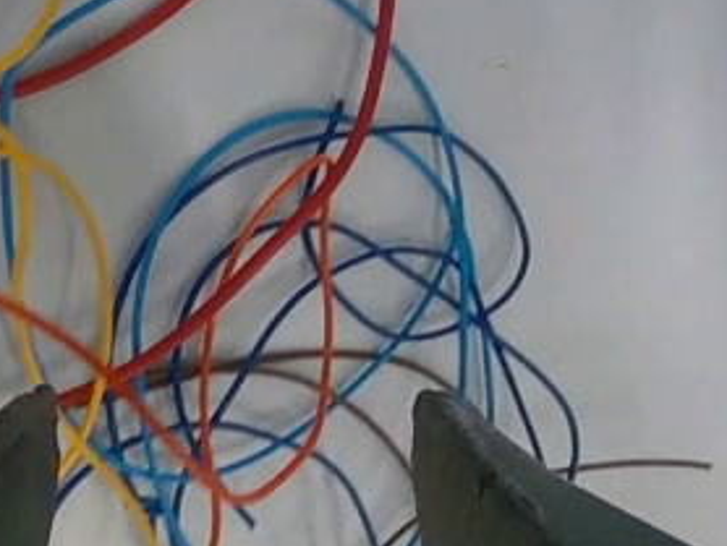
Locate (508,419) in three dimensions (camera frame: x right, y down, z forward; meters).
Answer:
(0.038, 0.039, 0.278)

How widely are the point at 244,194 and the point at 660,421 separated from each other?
0.16m

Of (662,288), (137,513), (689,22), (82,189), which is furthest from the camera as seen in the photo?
(662,288)

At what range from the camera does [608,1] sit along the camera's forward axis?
0.860 ft

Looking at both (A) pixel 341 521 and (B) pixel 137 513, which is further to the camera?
(A) pixel 341 521

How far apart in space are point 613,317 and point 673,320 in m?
0.03

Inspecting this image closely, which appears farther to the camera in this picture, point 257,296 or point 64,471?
point 257,296

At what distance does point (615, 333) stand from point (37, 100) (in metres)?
0.18

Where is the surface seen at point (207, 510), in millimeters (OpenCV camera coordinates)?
(-36, 54, 230)

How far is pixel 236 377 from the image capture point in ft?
0.72

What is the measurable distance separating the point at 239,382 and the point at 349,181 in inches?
2.02

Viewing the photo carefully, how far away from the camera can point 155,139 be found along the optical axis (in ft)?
0.66

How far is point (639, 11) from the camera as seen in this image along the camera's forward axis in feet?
0.88

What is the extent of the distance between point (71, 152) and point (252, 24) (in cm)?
4.6

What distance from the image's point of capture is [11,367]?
0.20 metres

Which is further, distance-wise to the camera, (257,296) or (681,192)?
(681,192)

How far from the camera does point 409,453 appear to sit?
0.855ft

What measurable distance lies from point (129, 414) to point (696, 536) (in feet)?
0.69

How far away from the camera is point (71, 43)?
0.616 feet

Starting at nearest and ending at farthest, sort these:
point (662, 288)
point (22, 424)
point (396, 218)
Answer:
1. point (22, 424)
2. point (396, 218)
3. point (662, 288)

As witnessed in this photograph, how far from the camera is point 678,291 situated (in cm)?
30.5

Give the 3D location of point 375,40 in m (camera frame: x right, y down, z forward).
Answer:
(0.002, -0.050, 0.220)

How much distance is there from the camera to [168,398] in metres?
0.22
